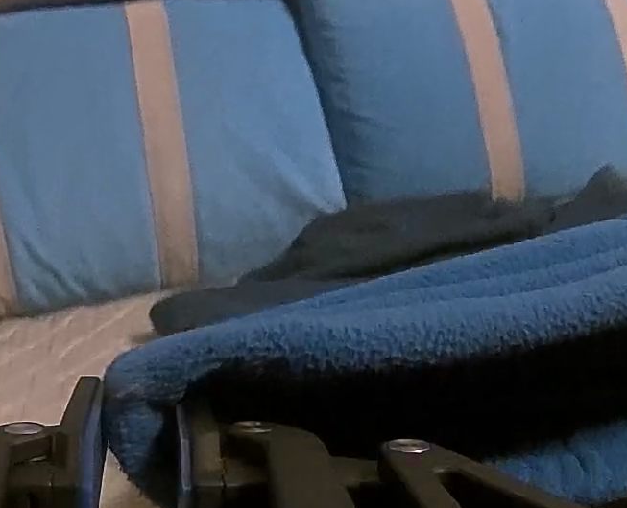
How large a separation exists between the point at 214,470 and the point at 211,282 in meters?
0.625

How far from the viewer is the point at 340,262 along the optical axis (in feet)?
2.168

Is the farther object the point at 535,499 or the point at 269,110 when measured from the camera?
the point at 269,110

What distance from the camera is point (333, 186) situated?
2.421 ft

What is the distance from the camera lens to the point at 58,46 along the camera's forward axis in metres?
0.654

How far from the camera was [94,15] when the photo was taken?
26.51 inches

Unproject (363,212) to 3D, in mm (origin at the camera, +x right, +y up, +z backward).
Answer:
(52, 42, -725)

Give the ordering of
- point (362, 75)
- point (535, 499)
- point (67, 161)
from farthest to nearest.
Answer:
point (362, 75), point (67, 161), point (535, 499)

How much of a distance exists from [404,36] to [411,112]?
0.083 m

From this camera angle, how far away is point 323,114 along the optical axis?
0.752m

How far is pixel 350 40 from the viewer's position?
736mm

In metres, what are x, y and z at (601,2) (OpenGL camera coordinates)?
(0.364, 0.293, -0.770)

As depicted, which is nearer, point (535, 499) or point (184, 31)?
point (535, 499)

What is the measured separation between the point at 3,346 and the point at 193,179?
0.252 m

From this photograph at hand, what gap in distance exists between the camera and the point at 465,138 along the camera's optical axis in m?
0.756

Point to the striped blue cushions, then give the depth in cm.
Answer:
[88,158], 65.6 cm

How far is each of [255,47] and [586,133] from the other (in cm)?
39.5

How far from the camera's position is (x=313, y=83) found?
751 millimetres

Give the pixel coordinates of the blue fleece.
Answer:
[480,323]
